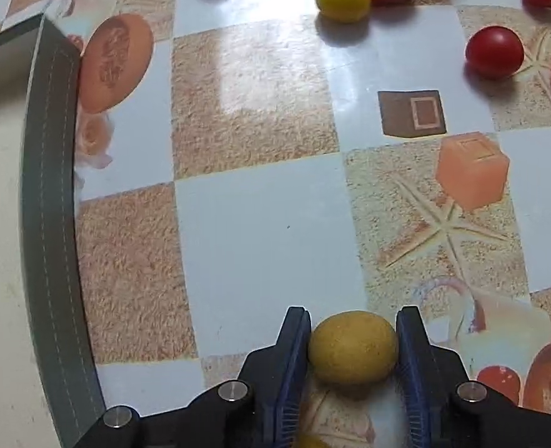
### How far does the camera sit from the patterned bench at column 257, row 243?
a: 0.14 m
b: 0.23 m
a

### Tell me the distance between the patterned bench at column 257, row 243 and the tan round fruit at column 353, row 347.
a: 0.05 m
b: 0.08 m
a

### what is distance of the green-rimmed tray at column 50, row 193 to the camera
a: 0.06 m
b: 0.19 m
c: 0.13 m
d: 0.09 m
c

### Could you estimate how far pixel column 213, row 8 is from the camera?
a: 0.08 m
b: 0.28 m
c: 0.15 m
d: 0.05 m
c

